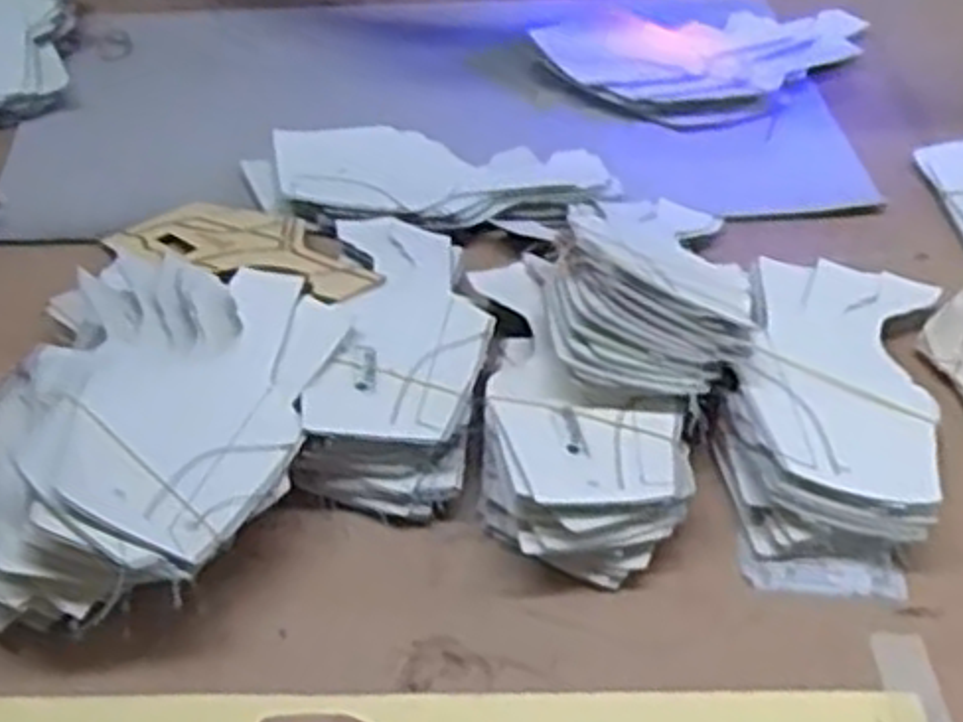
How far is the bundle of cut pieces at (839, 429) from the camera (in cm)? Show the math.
Edge pixels: (824, 260), (824, 595)
Actual size ≈ 17.4 cm
Apparent size = 595 - 260 = 335 px
Focal length ≈ 1220 px
Distance = focal length × actual size / apparent size = 1220 × 17.4 / 335 = 63.4 cm
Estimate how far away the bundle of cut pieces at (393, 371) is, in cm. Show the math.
Edge pixels: (424, 230), (368, 514)
Actual size ≈ 15.7 cm
Apparent size = √((424 - 368)² + (514 - 230)²) = 289 px
Distance = focal length × actual size / apparent size = 1220 × 15.7 / 289 = 66.3 cm
